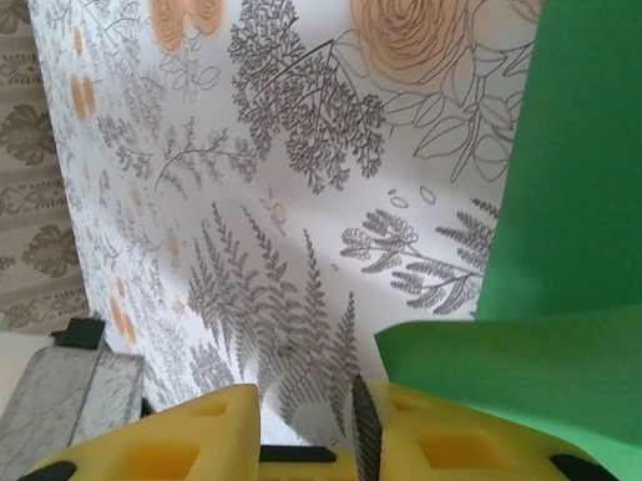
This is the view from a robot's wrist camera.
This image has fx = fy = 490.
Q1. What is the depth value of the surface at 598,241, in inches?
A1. roughly 3.6 inches

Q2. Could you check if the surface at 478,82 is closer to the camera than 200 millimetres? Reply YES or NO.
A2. YES

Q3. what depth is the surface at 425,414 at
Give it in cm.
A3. roughly 7.7 centimetres

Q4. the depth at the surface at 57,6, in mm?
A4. roughly 374 millimetres

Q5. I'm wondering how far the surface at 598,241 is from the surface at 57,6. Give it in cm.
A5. roughly 43.0 centimetres

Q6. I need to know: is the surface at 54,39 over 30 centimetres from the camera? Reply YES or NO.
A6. YES

